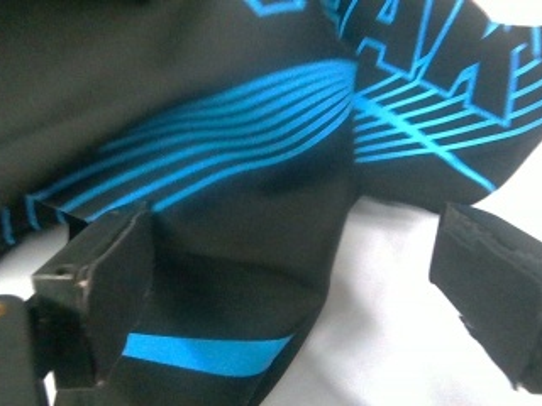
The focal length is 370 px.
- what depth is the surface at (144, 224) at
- Approx. 81 mm
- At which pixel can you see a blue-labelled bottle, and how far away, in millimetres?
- Blue-labelled bottle not visible
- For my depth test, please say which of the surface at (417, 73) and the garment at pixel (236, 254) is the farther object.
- The surface at (417, 73)
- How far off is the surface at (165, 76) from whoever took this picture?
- Approx. 84 mm
